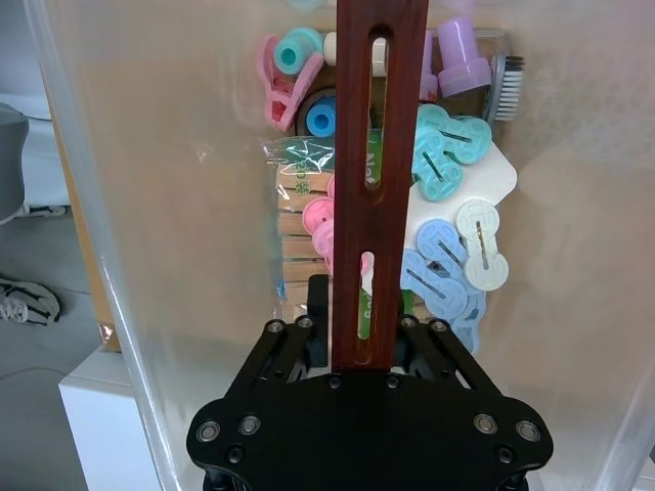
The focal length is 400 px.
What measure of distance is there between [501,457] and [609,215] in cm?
20.8

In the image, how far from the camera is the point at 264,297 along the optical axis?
31.8 centimetres

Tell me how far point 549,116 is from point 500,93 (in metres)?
0.033

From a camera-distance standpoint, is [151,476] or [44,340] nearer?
[151,476]

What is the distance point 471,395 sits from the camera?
0.385 ft

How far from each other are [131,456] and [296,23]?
0.402 m

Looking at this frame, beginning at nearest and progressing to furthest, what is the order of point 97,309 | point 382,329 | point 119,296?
point 382,329 → point 119,296 → point 97,309

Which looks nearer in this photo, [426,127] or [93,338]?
[426,127]

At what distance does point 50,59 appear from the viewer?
0.413ft

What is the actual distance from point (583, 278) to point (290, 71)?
0.231 metres

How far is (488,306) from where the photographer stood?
0.299 m

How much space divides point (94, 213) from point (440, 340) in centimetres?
13.7

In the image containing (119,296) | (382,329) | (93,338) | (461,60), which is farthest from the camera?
(93,338)

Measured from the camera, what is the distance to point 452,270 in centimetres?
26.4

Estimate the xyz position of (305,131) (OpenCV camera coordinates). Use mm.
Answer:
(-13, -73, 256)

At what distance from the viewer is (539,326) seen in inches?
11.44

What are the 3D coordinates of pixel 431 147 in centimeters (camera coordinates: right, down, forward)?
(6.1, -5.7, 23.3)

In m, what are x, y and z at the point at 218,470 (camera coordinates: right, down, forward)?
(-0.027, 0.056, 0.100)

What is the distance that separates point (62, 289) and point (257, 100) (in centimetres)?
92.6

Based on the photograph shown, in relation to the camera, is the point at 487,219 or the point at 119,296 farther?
the point at 487,219

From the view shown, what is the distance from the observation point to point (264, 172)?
0.898 feet

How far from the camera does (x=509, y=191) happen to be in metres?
0.252

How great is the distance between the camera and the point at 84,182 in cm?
14.4
